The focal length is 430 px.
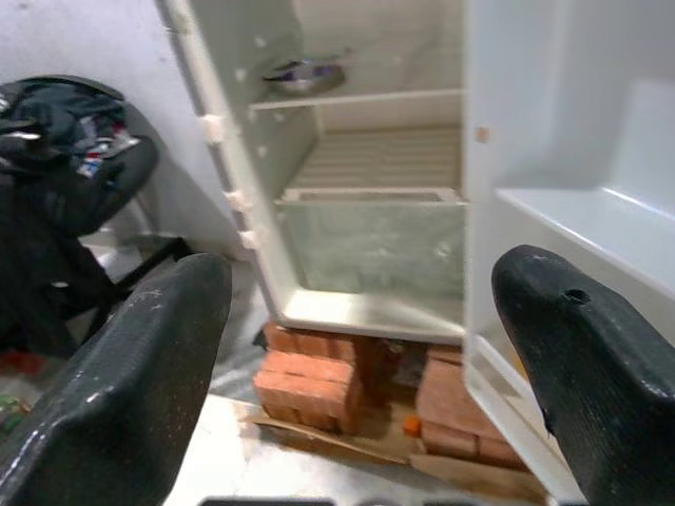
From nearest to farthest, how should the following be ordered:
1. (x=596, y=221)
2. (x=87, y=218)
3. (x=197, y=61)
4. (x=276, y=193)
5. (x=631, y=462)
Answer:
(x=631, y=462) → (x=596, y=221) → (x=197, y=61) → (x=276, y=193) → (x=87, y=218)

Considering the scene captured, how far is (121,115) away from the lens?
1153 millimetres

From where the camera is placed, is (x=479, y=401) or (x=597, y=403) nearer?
(x=597, y=403)

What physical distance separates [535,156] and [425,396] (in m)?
0.495

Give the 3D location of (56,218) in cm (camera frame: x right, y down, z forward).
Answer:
(-57.8, -7.0, 87.4)

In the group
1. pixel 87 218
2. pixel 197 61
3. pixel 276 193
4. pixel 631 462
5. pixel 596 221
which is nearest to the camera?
pixel 631 462

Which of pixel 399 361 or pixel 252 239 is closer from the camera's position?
pixel 252 239

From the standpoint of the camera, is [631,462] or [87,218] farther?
[87,218]

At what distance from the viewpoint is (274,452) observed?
89.6 cm

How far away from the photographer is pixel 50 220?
867mm

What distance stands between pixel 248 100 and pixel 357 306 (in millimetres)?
432

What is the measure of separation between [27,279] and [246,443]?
56.4 centimetres

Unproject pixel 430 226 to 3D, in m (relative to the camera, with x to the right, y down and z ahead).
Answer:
(0.160, -0.047, 0.749)

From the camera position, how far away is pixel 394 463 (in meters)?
0.833

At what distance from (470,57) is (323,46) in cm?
57.2

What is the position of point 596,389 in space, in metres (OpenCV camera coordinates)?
(0.039, 0.021, 0.065)

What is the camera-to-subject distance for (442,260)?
2.607 feet

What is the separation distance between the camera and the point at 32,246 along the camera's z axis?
849mm

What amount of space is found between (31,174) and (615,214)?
994 mm

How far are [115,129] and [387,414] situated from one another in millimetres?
993

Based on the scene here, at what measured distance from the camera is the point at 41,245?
2.809 feet

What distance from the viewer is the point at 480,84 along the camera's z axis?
1.213 ft

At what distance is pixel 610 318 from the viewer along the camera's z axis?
0.066 metres
